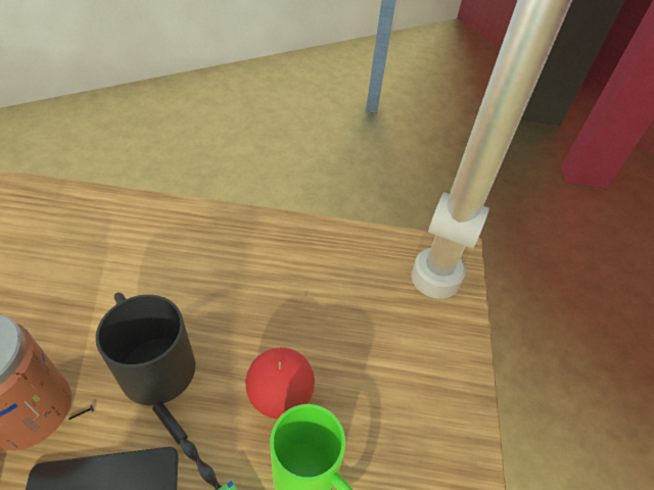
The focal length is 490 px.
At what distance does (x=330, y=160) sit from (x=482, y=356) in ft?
5.727

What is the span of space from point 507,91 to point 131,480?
51.6cm

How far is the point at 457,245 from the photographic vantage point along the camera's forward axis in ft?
1.942

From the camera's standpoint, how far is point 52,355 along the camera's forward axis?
569 millimetres

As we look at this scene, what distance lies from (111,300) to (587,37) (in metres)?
2.386

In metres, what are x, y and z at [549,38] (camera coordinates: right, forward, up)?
(0.182, 0.397, 0.169)

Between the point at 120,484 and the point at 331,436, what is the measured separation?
214mm

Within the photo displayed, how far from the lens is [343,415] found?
545 mm

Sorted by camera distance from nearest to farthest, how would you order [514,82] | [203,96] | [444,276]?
1. [514,82]
2. [444,276]
3. [203,96]

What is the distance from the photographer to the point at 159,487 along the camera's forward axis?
0.478 meters

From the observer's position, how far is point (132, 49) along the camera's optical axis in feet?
8.069

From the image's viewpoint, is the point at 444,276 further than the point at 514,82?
Yes

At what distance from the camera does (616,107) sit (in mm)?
1948

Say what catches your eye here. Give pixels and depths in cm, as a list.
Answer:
- mug (143, 341): 58.0 cm

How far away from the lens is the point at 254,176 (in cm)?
215.5

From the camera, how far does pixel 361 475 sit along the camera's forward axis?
0.505 metres

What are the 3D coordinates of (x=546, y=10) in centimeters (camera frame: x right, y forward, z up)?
(17.1, 37.9, 18.3)

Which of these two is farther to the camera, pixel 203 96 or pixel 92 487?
pixel 203 96
